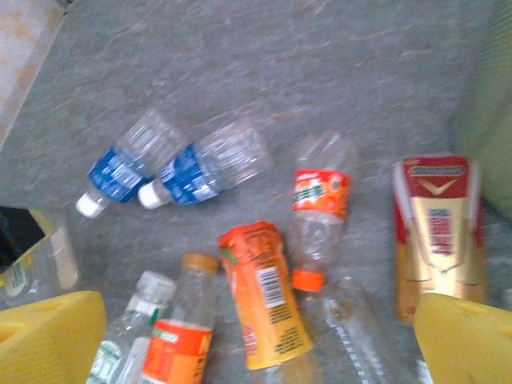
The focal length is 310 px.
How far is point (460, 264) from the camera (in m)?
0.23
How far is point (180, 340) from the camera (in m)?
0.29
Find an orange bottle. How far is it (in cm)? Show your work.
Pixel: (266, 300)
Endpoints: (240, 317), (294, 300)
Span in the image = √((294 - 240)² + (317 - 300)²) = 57 px
Actual span ≈ 5.2 cm
Depth = focal length × actual span / span in the image = 310 × 5.2 / 57 = 28.3 cm
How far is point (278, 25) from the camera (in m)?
0.44
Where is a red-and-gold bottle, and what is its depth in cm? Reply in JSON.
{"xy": [438, 232], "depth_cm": 24.4}
